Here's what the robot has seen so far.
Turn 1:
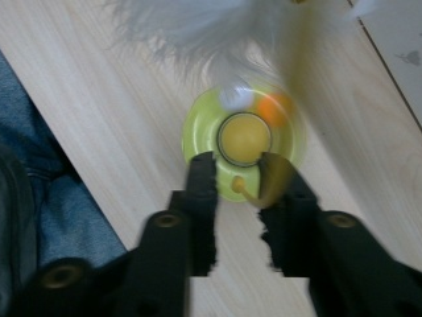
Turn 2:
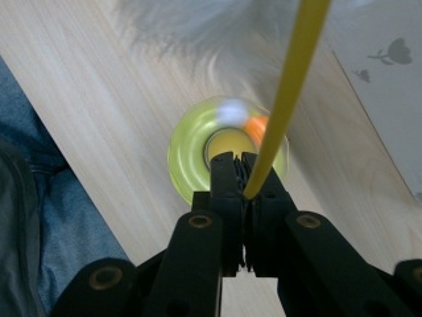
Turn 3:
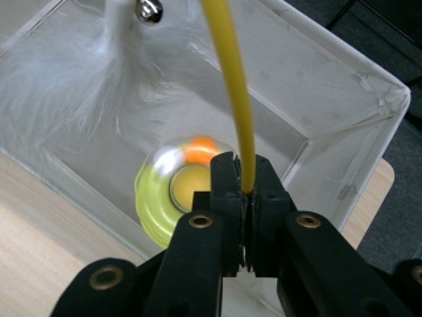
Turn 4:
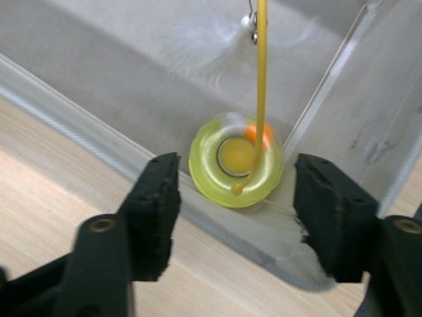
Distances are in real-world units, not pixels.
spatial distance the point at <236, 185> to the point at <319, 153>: 7.6 centimeters
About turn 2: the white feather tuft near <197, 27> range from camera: 26.7 centimeters
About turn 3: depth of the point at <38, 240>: 38.7 centimeters
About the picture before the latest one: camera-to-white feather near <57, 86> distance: 42.3 centimeters
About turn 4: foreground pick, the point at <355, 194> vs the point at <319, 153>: the point at <355, 194>
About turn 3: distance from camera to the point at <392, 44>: 127.4 centimeters
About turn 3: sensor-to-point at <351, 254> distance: 6.1 centimeters
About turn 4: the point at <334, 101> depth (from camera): 26.4 centimeters
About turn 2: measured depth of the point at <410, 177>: 26.0 centimeters
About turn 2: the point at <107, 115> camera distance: 27.6 centimeters
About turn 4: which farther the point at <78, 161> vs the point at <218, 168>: the point at <78, 161>
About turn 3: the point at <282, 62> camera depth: 36.8 centimeters
